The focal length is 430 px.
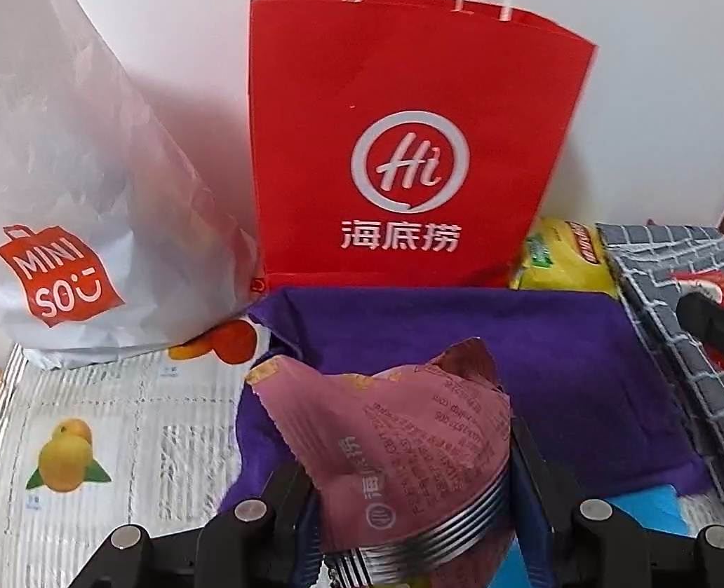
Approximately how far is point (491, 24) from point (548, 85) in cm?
6.1

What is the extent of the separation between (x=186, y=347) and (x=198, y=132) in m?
0.201

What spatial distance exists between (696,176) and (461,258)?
0.428 meters

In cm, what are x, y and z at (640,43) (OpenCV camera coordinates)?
(29.0, -28.5, 34.1)

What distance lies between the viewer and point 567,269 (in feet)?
1.350

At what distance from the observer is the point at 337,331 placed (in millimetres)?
377

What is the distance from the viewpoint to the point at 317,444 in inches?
3.49

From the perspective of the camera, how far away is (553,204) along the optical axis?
19.02 inches

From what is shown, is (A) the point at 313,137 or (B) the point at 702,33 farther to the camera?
(B) the point at 702,33

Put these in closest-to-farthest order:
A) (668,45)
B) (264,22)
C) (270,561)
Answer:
(270,561), (264,22), (668,45)

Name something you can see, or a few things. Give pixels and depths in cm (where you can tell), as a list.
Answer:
- grey checked cloth (649, 278): 37.9 cm
- yellow snack bag (560, 251): 42.1 cm
- white Miniso bag (28, 169)
- purple cloth (498, 344)
- maroon snack packet (408, 462): 8.7 cm
- red paper bag (408, 141): 28.9 cm

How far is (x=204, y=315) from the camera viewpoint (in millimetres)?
355

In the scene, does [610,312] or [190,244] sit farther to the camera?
[610,312]

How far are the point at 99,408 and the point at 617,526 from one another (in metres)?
0.369

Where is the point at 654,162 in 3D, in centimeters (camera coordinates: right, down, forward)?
(37.4, -18.1, 45.0)

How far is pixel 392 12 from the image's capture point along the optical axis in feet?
0.726

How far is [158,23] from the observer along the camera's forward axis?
29.6cm

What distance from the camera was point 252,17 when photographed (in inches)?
8.47
